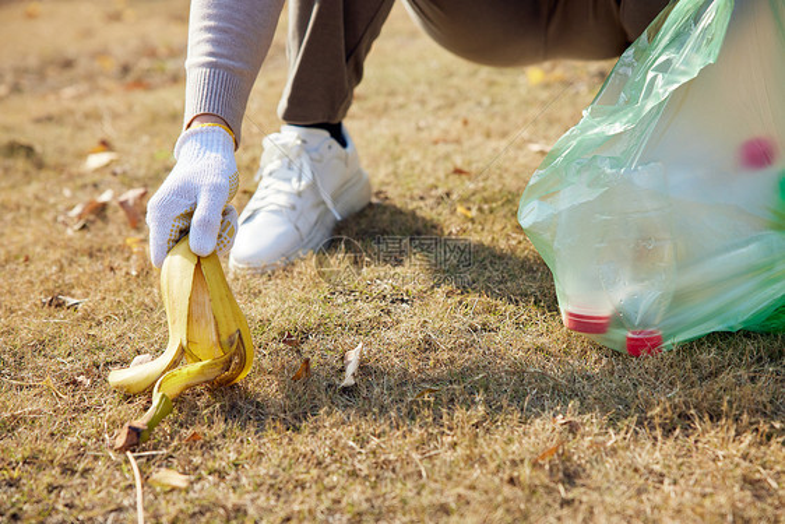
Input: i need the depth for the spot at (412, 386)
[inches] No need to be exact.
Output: approximately 37 in
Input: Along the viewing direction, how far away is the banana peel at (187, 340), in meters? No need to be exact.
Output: approximately 0.90 m
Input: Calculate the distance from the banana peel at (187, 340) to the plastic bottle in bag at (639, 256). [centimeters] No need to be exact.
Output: approximately 42 cm
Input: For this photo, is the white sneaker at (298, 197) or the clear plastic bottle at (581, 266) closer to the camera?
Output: the clear plastic bottle
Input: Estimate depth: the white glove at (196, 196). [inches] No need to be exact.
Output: approximately 37 in
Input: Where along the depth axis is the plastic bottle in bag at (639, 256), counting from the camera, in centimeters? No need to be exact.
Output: approximately 92 cm
